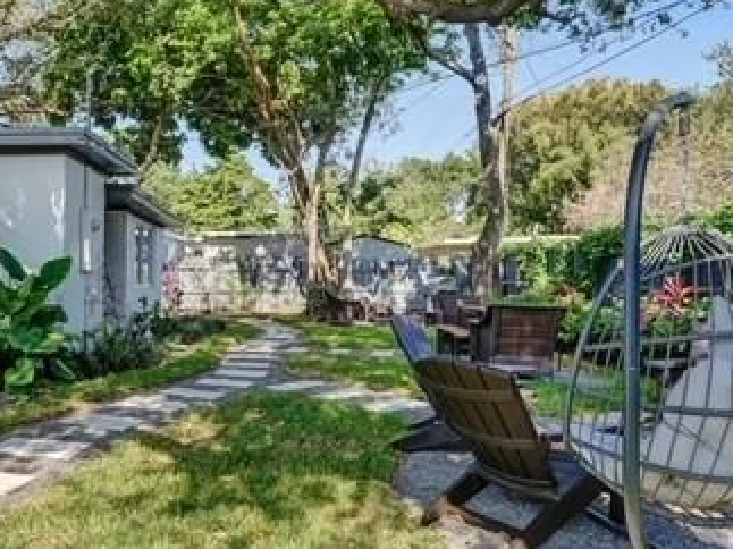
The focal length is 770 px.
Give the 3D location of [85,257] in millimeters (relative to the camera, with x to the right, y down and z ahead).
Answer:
(-3673, -222, 9717)

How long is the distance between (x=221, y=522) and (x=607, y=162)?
24124 millimetres

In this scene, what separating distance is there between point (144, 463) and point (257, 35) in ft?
44.8

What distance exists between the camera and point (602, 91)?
32.0 meters

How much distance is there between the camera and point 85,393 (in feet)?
24.0

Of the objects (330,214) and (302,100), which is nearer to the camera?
(302,100)

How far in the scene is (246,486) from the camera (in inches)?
180

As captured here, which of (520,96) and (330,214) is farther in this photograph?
(330,214)

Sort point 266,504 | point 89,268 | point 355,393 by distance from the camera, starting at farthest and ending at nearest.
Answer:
point 89,268, point 355,393, point 266,504

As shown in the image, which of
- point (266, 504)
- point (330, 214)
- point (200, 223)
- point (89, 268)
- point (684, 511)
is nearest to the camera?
point (684, 511)

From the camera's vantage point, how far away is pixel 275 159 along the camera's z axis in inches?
805

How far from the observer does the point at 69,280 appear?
9377mm

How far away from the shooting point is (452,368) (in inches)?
144

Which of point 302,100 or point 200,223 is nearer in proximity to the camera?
point 302,100

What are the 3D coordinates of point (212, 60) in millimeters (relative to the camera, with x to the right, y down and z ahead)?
(-3487, -4819, 16954)

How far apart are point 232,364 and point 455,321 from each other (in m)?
3.47

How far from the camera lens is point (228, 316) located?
21.0 m

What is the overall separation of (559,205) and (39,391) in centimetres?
2630

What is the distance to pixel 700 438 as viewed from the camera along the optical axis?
3.15m

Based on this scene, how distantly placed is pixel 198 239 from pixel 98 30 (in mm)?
8933

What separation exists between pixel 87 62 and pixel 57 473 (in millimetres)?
14012

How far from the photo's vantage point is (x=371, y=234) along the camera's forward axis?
88.6ft

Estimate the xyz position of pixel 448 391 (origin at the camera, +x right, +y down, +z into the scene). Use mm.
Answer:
(379, 559, 3790)
